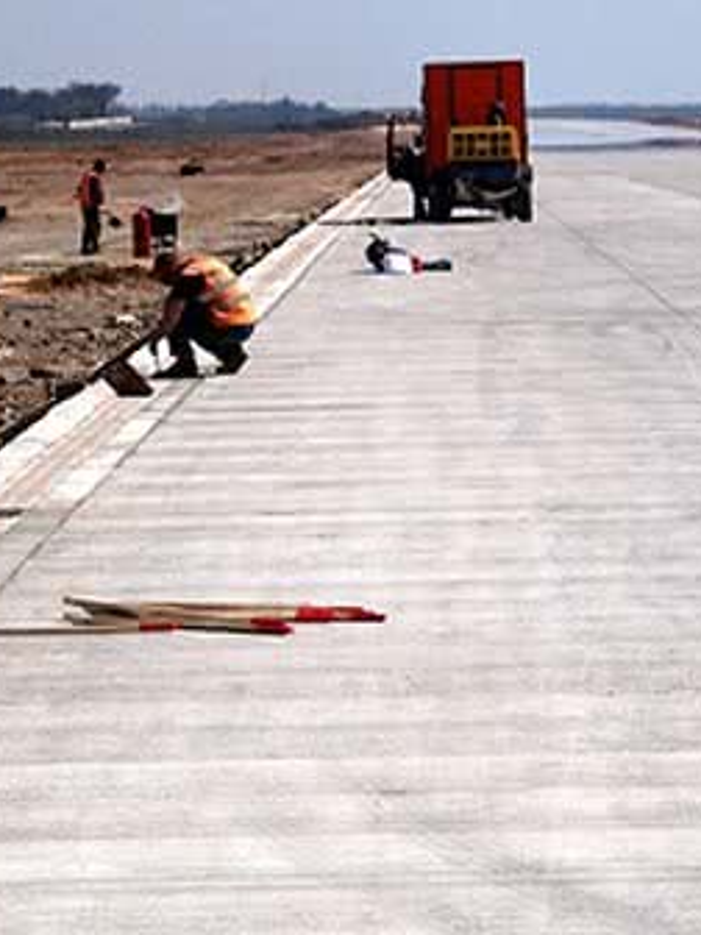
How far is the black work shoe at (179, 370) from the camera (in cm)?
1790.6
